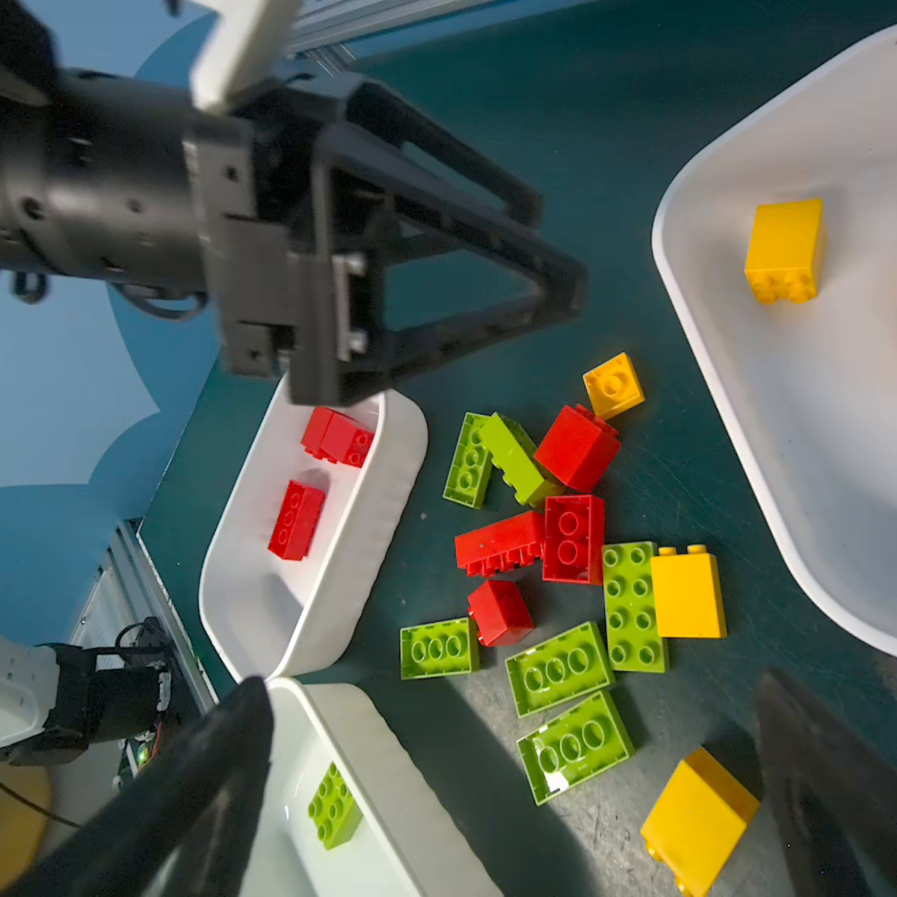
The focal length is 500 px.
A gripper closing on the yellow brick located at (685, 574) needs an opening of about 33 mm.
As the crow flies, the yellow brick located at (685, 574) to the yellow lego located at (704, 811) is 96 mm.
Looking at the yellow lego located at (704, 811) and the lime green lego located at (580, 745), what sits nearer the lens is the yellow lego.
